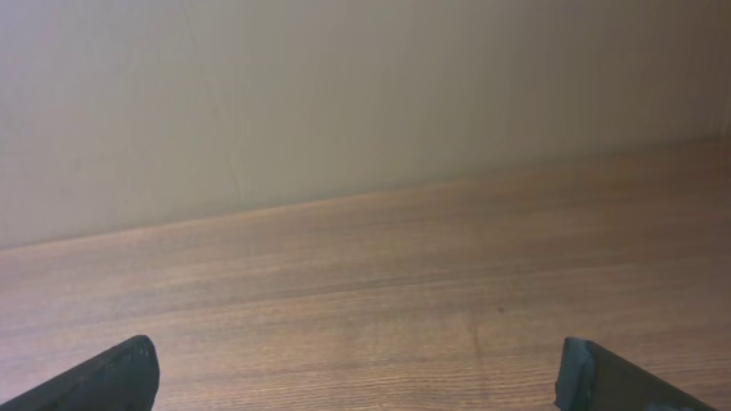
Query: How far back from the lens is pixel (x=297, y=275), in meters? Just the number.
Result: 0.471
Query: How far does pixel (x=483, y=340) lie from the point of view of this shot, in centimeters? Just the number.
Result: 33.9
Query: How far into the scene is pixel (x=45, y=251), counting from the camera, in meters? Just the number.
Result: 0.652
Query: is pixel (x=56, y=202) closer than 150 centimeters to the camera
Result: Yes
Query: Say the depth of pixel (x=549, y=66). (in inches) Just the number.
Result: 22.1
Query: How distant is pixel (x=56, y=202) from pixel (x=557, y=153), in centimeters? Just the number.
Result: 77.6
